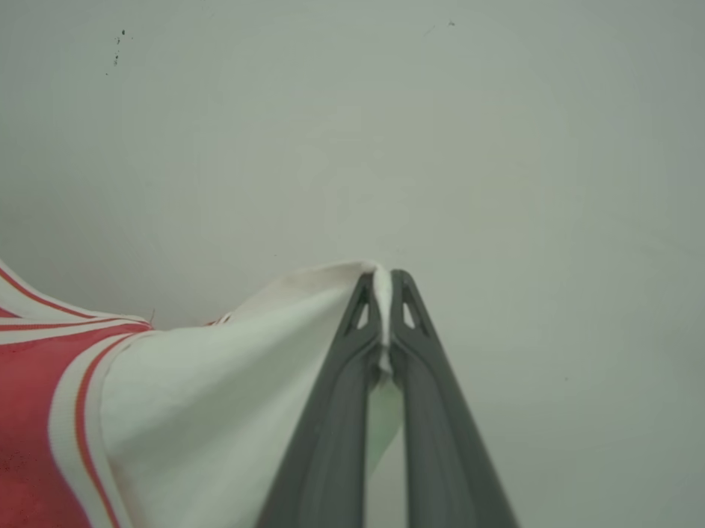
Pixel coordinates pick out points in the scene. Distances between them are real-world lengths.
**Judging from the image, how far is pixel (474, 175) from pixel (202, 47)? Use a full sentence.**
Pixel (202, 47) lies at a distance from pixel (474, 175) of about 34.3 cm.

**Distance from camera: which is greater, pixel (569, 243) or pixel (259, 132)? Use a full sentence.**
Checking pixel (569, 243) against pixel (259, 132), the farther from the camera turns out to be pixel (259, 132).

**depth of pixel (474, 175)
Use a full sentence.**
The camera depth at pixel (474, 175) is 38.0 cm.

